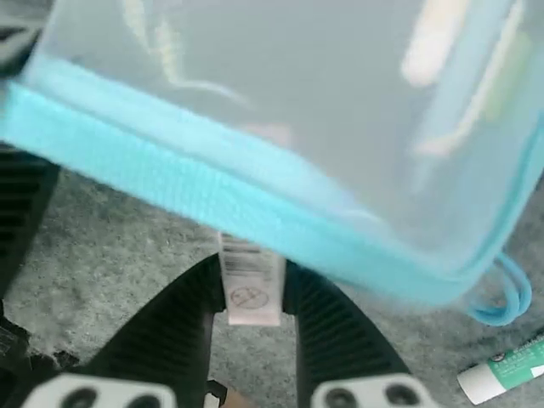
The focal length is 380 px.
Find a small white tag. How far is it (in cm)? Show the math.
Position in the image: (247, 290)
Edges: (222, 279), (284, 279)
Apparent size = 284 - 222 = 62 px
True size ≈ 1.8 cm
Depth = focal length · true size / apparent size = 380 · 1.8 / 62 = 11.0 cm
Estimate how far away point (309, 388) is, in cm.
7.9
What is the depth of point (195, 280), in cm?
10.7
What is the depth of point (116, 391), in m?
0.072
